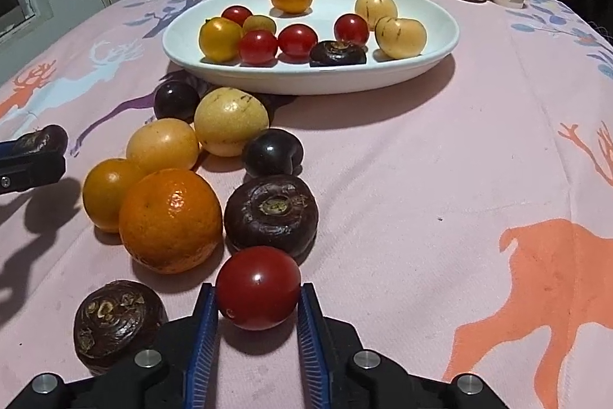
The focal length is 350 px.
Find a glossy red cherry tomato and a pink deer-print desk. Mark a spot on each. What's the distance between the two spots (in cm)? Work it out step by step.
Glossy red cherry tomato: at (258, 287), depth ≈ 11.0 cm
Pink deer-print desk: at (482, 161), depth ≈ 16.8 cm
Difference across the image ≈ 13.8 cm
Depth difference = 16.8 - 11.0 = 5.8 cm
Distance = sqrt(difference across the image^2 + depth difference^2) = sqrt(13.8^2 + 5.8^2) = 15.0 cm
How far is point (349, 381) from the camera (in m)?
0.07
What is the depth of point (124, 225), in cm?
14.0
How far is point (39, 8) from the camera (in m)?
1.08
